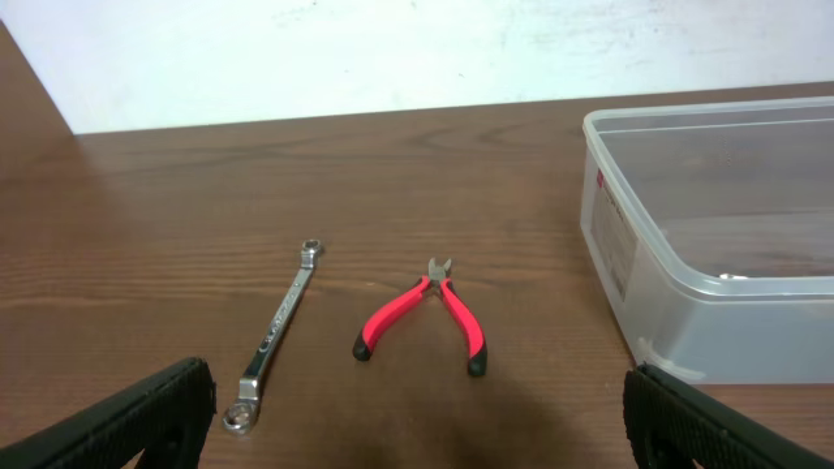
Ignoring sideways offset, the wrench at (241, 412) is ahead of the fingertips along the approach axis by 11 centimeters.
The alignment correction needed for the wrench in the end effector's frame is 11 centimeters left and 14 centimeters down.
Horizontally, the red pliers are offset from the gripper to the right.
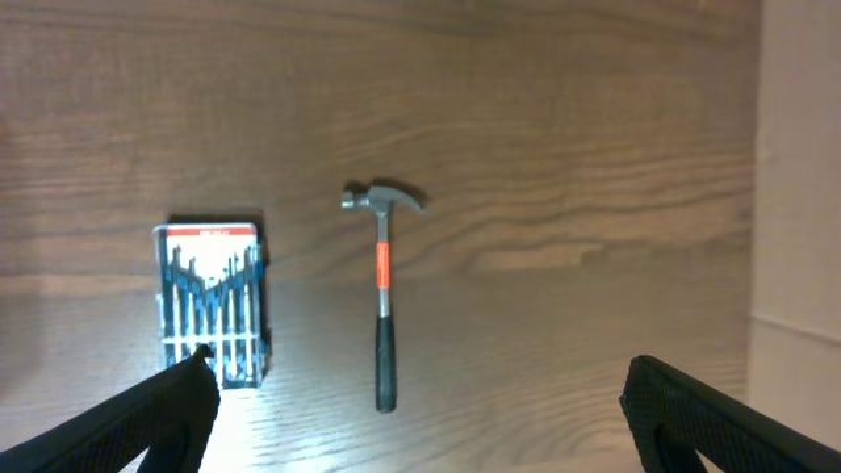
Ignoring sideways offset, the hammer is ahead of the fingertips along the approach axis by 24 centimeters.
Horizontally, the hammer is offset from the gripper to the left.
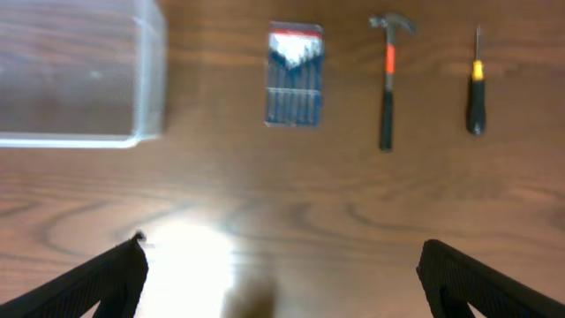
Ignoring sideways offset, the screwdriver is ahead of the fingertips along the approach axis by 31 centimeters.
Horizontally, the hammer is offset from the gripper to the right.
